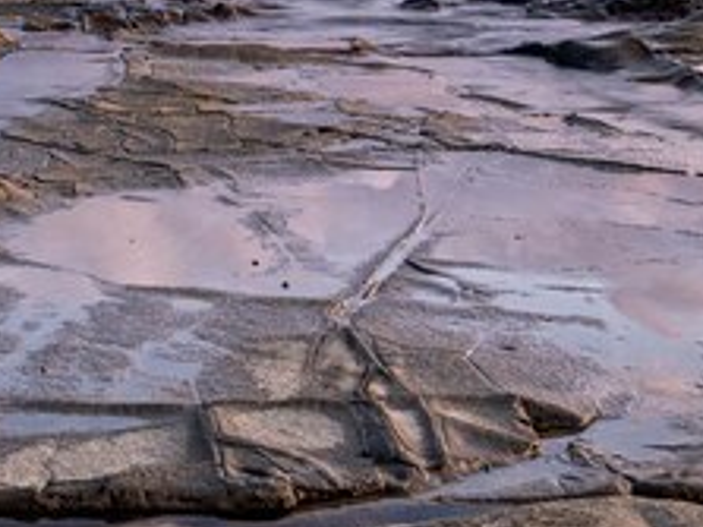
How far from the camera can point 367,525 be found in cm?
327

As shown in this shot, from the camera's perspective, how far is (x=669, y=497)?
3.48 meters

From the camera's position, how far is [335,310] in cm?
457

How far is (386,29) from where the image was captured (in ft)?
44.5

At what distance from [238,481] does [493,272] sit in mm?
2048

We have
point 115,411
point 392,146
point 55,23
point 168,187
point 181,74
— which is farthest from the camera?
point 55,23

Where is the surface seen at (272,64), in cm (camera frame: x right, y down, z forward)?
(-62, -158, 1050)

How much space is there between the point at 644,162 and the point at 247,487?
4.46m

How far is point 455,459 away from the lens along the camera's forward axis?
360 cm

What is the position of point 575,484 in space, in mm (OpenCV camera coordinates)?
(547, 550, 3538)

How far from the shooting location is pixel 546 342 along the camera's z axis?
4480mm

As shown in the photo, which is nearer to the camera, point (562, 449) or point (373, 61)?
point (562, 449)

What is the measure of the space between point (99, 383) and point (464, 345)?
1.19m

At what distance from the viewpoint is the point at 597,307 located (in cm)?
487

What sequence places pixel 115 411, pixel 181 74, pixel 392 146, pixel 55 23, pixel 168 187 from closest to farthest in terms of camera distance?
pixel 115 411
pixel 168 187
pixel 392 146
pixel 181 74
pixel 55 23

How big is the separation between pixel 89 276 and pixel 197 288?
420mm

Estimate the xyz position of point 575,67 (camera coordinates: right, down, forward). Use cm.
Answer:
(176, -158, 1093)

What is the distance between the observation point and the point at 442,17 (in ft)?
48.5

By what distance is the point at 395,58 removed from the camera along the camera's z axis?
11.3 meters

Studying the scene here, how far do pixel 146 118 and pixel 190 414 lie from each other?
13.9 ft

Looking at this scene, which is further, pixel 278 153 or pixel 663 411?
pixel 278 153

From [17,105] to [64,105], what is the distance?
0.31 metres

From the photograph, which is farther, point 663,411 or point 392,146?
point 392,146
